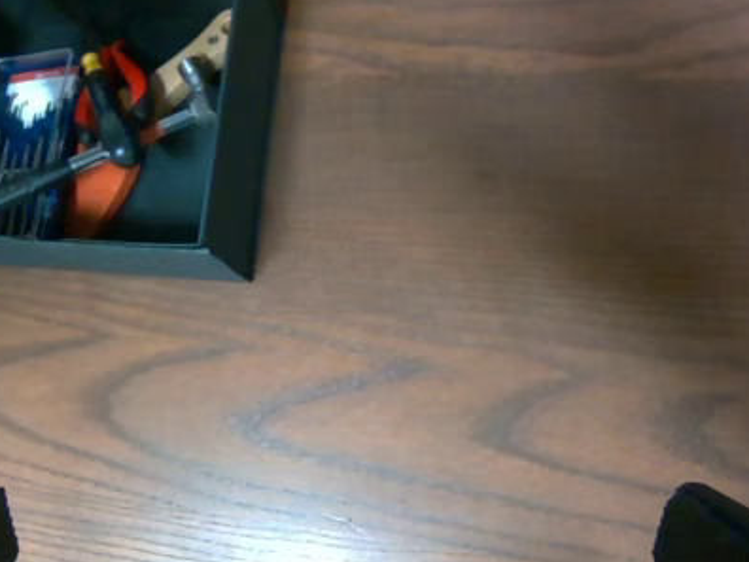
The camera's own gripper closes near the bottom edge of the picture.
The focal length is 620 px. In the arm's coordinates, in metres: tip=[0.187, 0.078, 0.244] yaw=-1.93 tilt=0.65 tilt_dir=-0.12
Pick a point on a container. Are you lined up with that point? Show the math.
Container: at (246, 148)
Spot straight below the gripper: (386, 470)
Error right in the picture: about -0.072 m
Error up in the picture: about 0.178 m
Picture right, in the arm's axes = (cos(yaw), sin(yaw)) = (cos(-1.93), sin(-1.93)) = (-0.352, -0.936)
Picture up, in the arm's axes = (-sin(yaw), cos(yaw)) = (0.936, -0.352)
Move = error right * picture right + error up * picture up = -0.072 * (-0.352, -0.936) + 0.178 * (0.936, -0.352) = (0.192, 0.005) m
Target = tip + move = (0.187, 0.078) + (0.192, 0.005) = (0.379, 0.083) m
Distance to move = sqrt(0.192^2 + 0.005^2) = 0.192 m
Lined up (within 0.02 m)? 0.192 >= 0.02, so no
